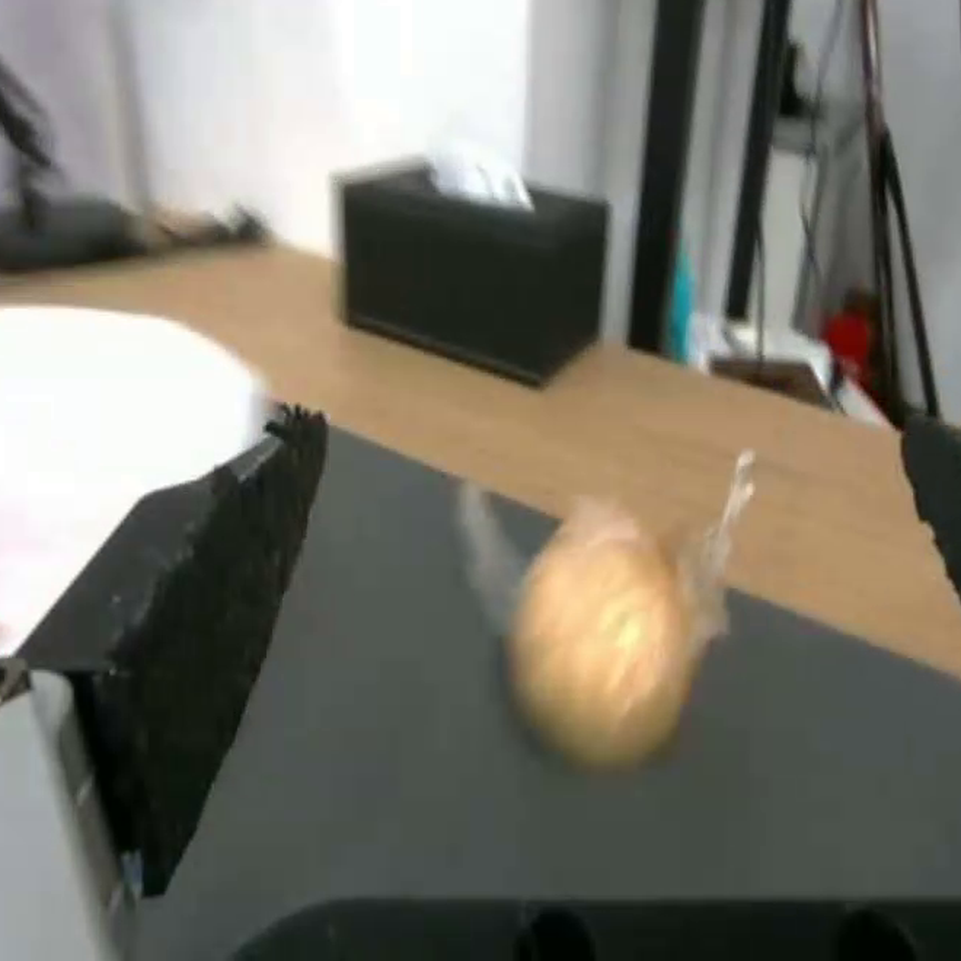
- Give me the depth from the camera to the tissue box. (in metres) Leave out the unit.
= 0.563
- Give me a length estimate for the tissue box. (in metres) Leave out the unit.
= 0.226
